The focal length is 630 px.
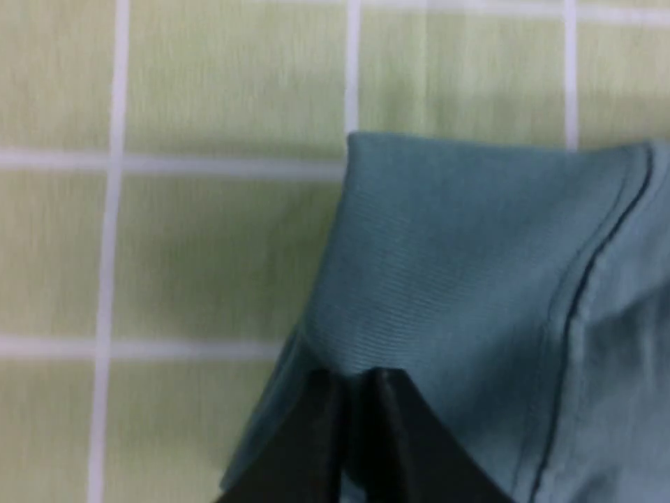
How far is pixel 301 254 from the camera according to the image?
128 mm

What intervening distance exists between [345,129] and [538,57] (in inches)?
1.76

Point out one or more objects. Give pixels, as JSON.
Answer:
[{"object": "ribbed cuff", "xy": [439, 245]}]

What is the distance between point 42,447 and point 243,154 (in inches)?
2.68

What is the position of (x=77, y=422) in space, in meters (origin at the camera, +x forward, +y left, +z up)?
(0.120, 0.049, -0.032)

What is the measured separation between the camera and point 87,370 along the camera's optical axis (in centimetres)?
12.1

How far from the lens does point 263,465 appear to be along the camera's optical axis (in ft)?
0.269

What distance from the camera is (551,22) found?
5.40 inches

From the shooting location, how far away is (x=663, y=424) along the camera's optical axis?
0.133 m

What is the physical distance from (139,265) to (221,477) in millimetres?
44

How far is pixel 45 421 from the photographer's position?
12.0 centimetres

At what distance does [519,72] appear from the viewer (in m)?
0.135

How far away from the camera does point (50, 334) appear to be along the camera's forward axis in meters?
0.122

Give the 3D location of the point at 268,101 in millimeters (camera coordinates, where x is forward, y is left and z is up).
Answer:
(130, 14, 31)

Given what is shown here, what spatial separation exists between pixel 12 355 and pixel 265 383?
4.8 centimetres
